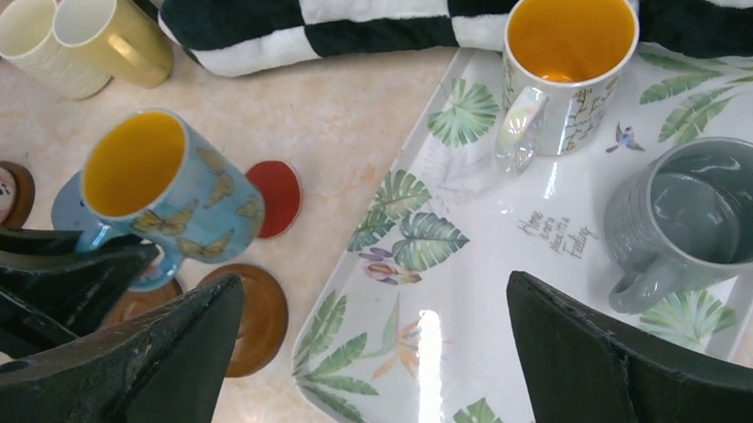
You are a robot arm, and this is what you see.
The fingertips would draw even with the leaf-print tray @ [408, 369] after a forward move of 70 mm.
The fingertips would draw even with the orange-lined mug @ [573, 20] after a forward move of 255 mm.
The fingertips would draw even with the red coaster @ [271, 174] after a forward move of 262 mm.
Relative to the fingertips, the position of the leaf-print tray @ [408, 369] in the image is lower.
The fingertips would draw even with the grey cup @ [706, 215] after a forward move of 148 mm.
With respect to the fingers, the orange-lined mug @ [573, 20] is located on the right.
